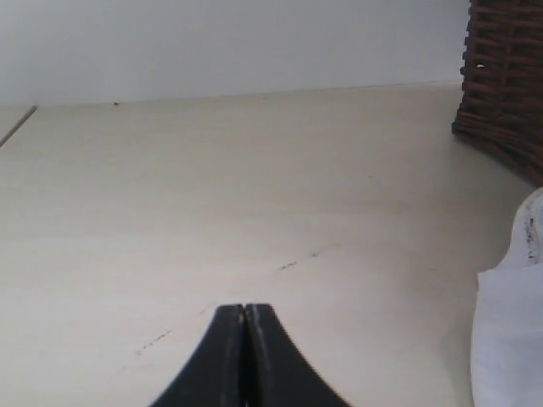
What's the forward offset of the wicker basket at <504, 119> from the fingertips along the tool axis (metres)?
Roughly 0.343 m ahead of the tips.
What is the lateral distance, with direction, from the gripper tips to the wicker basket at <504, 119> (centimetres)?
Looks like 24.1 cm to the right.
